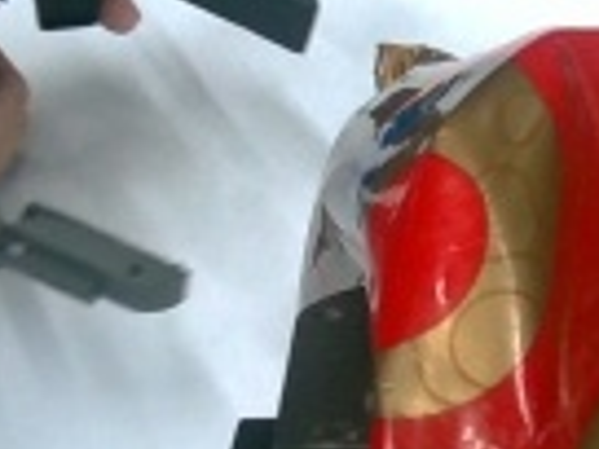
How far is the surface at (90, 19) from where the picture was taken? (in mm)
About 281 millimeters

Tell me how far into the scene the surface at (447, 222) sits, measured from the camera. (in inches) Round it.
About 3 inches

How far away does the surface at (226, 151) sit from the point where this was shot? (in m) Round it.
About 0.32 meters

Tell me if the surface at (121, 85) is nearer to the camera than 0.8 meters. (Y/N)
Y

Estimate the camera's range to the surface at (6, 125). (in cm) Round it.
About 30 centimeters

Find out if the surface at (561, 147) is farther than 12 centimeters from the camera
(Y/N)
N

